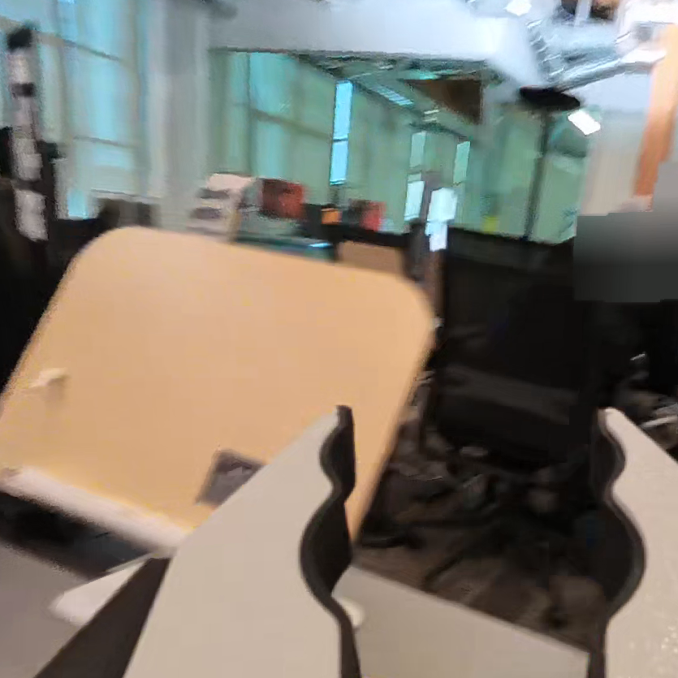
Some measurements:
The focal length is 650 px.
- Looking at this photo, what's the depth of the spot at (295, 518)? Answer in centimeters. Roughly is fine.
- 10 centimeters
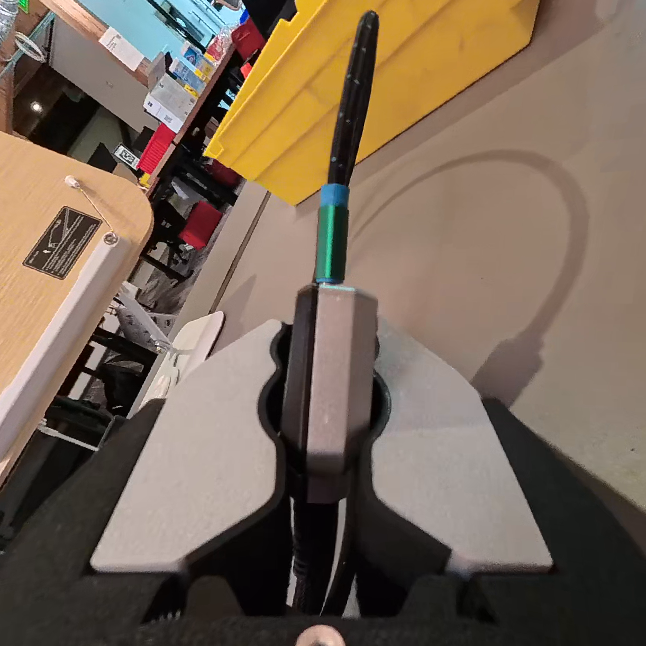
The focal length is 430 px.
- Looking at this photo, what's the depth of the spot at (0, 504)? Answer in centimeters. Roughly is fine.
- 139 centimeters
